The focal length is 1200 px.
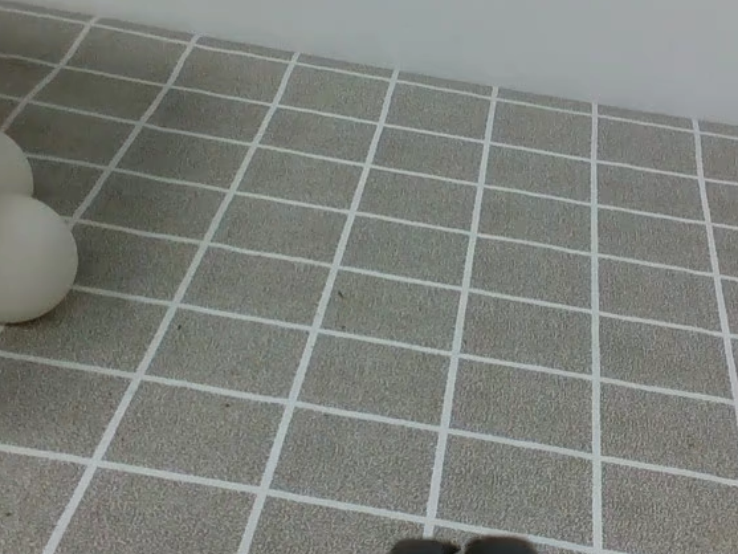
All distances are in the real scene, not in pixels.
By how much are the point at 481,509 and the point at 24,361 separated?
162 millimetres

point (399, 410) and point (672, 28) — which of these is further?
point (672, 28)

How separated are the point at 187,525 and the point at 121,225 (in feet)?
0.538

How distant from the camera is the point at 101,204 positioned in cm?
49.8

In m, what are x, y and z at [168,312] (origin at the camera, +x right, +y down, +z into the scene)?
(-0.073, 0.013, 0.444)

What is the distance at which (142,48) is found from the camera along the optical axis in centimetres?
61.9

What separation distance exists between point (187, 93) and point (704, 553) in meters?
0.336

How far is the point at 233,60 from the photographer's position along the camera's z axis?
2.038ft

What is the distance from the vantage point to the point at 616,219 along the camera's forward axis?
54.3cm

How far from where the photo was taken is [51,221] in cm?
41.8

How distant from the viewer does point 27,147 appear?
1.728 feet

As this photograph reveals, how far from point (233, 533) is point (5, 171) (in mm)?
167

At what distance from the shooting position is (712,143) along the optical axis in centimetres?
61.7

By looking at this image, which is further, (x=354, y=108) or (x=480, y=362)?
(x=354, y=108)

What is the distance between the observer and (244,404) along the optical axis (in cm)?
40.8

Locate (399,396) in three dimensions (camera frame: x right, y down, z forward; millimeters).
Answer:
(11, 42, 422)

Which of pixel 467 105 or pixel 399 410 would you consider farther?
pixel 467 105

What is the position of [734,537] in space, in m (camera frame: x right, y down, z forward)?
(0.119, 0.085, 0.386)

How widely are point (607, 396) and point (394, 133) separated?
0.199 metres

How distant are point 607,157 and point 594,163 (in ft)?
0.037

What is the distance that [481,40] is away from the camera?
0.626 m
